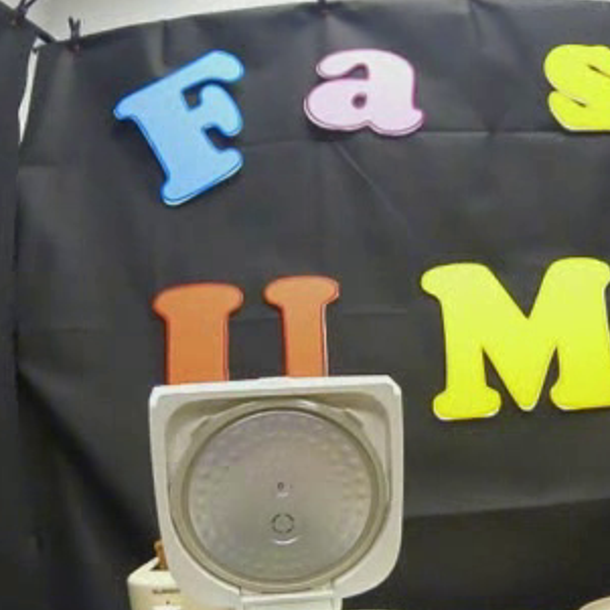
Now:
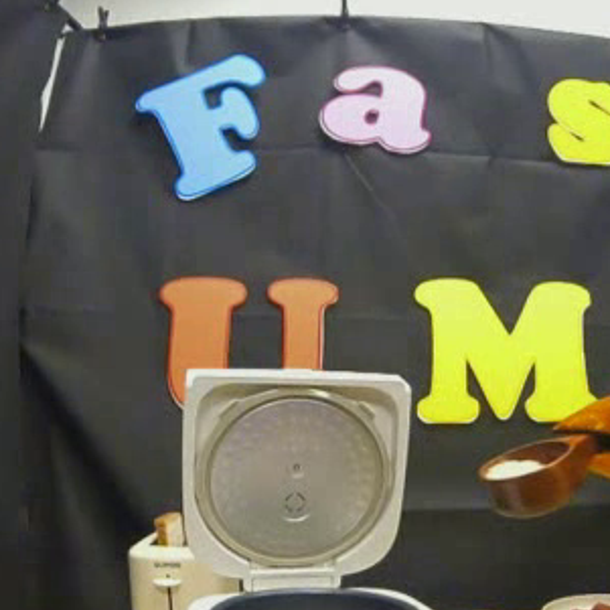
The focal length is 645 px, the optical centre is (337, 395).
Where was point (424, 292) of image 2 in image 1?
[432, 280]
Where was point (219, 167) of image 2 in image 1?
[205, 168]
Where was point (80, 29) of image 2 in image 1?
[52, 41]
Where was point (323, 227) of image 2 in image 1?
[318, 221]
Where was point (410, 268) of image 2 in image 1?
[415, 256]
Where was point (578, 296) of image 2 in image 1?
[598, 271]
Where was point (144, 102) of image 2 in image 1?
[123, 108]
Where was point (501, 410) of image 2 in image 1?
[525, 400]
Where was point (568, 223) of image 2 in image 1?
[580, 195]
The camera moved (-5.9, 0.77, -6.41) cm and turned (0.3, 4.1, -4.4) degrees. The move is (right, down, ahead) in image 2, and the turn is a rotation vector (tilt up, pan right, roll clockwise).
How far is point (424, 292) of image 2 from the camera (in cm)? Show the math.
In image 1: (432, 280)
Lens distortion: too large to triangulate
Depth by eye ~ 117.6 cm
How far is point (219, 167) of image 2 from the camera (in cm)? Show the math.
In image 1: (205, 168)
Lens distortion: too large to triangulate
Depth by eye ~ 116.5 cm
